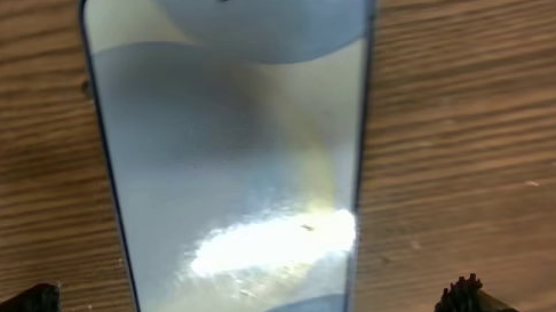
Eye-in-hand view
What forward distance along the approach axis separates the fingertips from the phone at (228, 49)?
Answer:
Approximately 0.038 m
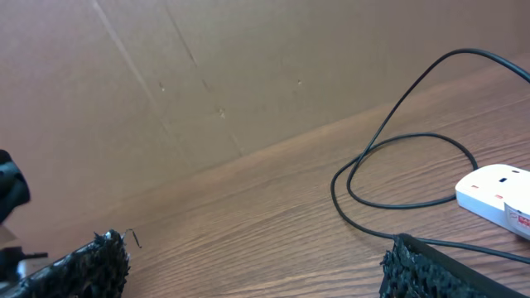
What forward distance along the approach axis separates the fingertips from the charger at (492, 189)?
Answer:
Approximately 0.154 m
